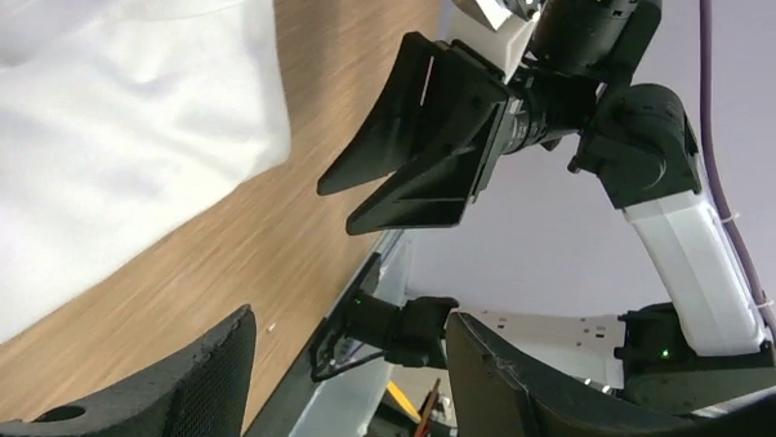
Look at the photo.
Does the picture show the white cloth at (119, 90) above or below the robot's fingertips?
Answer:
above
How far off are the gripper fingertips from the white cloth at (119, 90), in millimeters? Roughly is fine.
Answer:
134mm
